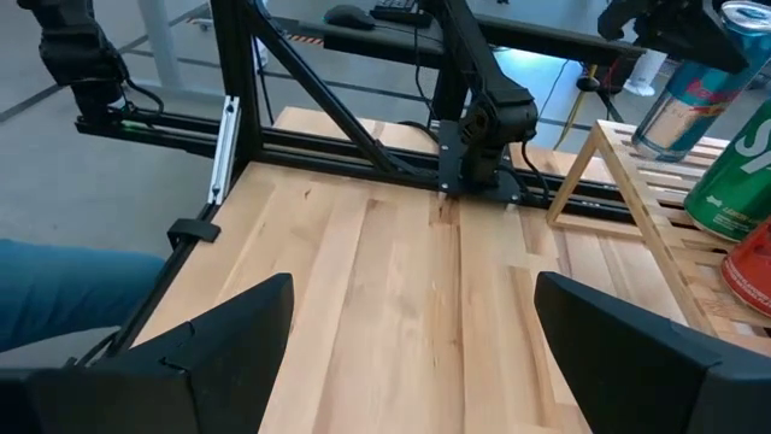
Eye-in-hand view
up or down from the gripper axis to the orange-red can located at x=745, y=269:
down
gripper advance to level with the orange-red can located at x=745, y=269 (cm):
15.4
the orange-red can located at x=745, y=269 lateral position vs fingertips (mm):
253 right
